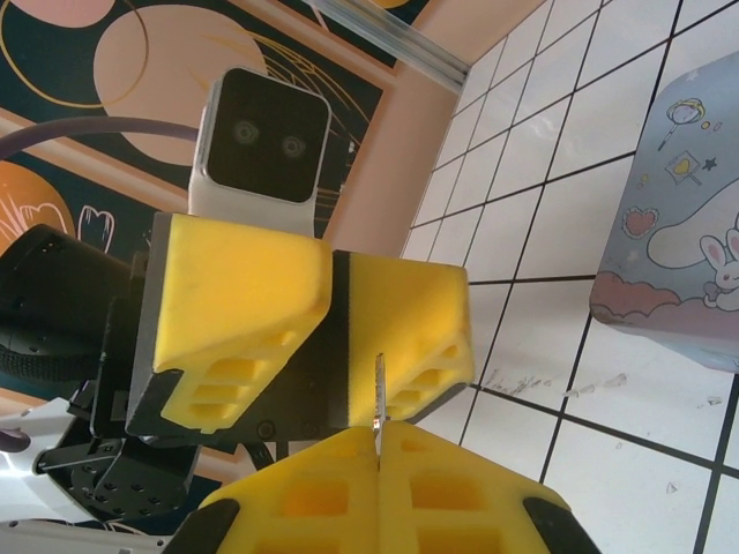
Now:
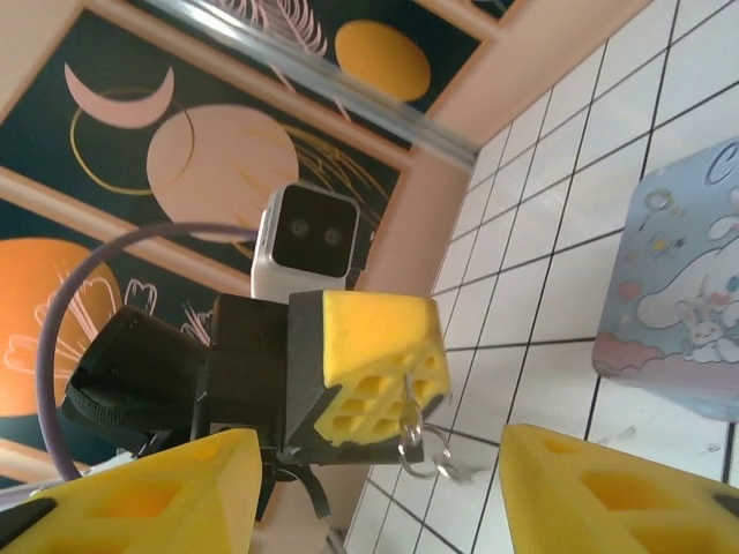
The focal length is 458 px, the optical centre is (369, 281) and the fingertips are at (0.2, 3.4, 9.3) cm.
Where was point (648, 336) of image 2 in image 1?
[661, 277]
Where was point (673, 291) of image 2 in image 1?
[698, 223]
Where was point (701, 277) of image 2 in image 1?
[735, 207]
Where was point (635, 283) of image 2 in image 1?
[649, 213]
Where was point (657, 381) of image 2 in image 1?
[668, 330]
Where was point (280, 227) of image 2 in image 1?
[217, 130]
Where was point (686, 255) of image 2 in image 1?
[717, 179]
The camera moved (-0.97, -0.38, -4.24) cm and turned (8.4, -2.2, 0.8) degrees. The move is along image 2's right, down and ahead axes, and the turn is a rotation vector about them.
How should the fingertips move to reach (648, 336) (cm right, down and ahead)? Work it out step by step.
Match in image 1: (661, 277)
Lens distortion: small
Without the rotation = (661, 277) rotated by (-8.4, 2.2, -0.8) degrees = (690, 341)
Shift in x = 690 - 648 = 42 px
Pixels from centre = 690 - 369 = 321 px
Depth = (focal length · move right - pixels from centre · move ahead) / shift = (458 · (-0.97) - 321 · (-4.24)) / 42 = (-444.26 - (-1361.04)) / 42 = 916.78 / 42 = 21.8 cm
Right of the camera ≈ 13.5 cm
Down from the camera ≈ 2.6 cm
Offset = (right, down, depth) - fingertips = (13.5, 2.6, 21.8) - (0.2, 3.4, 9.3) = (13.3, -0.8, 12.5) cm
Is that point where the fingertips would close? no
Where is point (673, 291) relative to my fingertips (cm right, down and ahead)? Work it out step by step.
Match in image 1: (698, 223)
Lens distortion: small
Without the rotation = (698, 223) rotated by (-8.4, 2.2, -0.8) degrees = (722, 285)
Shift in x = 722 - 673 = 49 px
Pixels from centre = 722 - 369 = 353 px
Depth = (focal length · move right - pixels from centre · move ahead) / shift = (458 · (-0.97) - 353 · (-4.24)) / 49 = (-444.26 - (-1496.72)) / 49 = 1052.46 / 49 = 21.5 cm
Right of the camera ≈ 14.5 cm
Down from the camera ≈ 0.5 cm
Offset = (right, down, depth) - fingertips = (14.5, 0.5, 21.5) - (0.2, 3.4, 9.3) = (14.3, -2.9, 12.2) cm
Is that point where the fingertips would close? no
